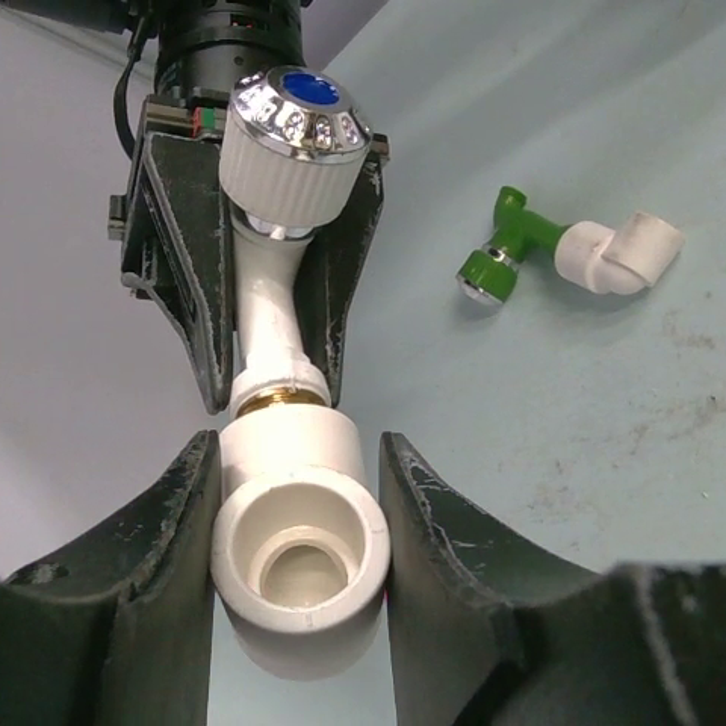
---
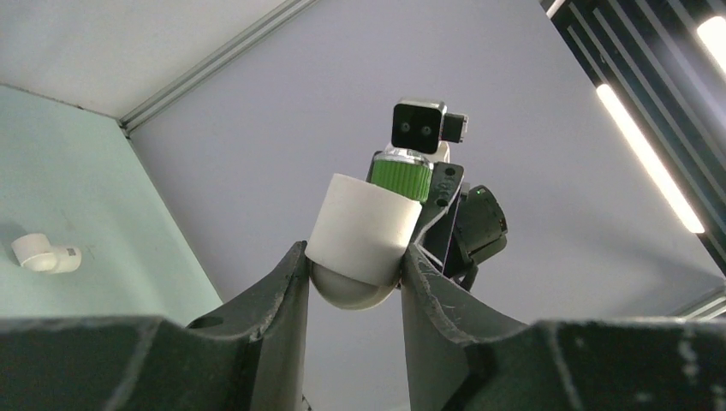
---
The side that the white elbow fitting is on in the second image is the left.
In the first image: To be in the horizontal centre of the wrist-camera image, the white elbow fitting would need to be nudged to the left.
